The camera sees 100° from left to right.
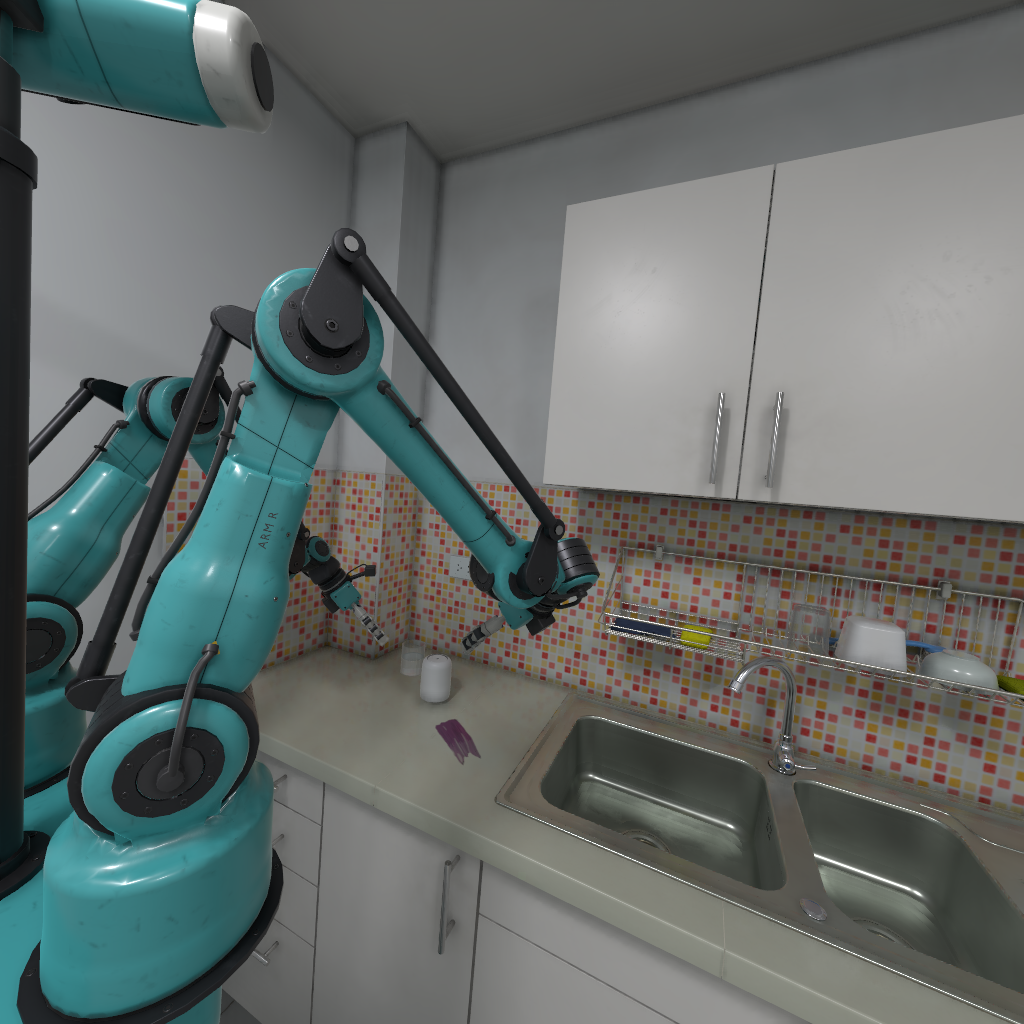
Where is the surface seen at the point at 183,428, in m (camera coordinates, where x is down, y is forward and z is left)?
(-0.077, 0.390, 0.301)

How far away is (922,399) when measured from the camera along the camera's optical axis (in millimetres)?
703

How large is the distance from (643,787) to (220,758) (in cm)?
107.5

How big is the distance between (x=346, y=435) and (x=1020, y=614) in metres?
1.721

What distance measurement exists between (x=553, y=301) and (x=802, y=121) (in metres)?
0.690

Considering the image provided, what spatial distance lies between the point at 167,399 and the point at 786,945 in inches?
45.17

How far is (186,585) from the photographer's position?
1.054 ft

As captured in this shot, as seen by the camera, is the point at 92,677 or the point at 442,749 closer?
the point at 92,677

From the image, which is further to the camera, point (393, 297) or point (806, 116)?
point (806, 116)

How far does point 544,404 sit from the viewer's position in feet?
4.236

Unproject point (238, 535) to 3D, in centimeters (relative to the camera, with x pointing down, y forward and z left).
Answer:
(1.9, 34.1, 21.9)

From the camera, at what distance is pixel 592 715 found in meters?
1.143

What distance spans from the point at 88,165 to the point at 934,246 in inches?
59.27

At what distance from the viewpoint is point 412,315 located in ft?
4.488

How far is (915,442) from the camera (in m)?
0.708

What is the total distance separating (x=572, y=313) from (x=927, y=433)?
2.219 feet

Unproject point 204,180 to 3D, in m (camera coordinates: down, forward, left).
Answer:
(-0.762, 0.978, 0.707)

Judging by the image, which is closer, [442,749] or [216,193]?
[442,749]

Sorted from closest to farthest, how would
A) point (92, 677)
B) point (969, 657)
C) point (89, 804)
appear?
point (89, 804) → point (92, 677) → point (969, 657)

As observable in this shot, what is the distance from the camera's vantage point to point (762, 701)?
3.505ft

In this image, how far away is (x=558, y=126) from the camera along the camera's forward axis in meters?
1.237

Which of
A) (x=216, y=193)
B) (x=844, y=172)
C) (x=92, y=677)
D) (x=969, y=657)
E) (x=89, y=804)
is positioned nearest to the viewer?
(x=89, y=804)

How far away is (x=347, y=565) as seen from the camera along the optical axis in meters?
1.394
